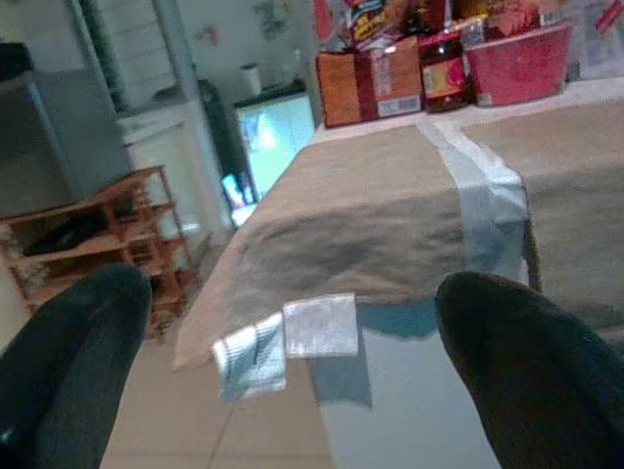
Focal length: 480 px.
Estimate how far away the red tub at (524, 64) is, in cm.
59.6
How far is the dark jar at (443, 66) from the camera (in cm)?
65.2
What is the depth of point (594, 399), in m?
0.060
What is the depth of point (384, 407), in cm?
47.9
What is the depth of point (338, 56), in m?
0.747
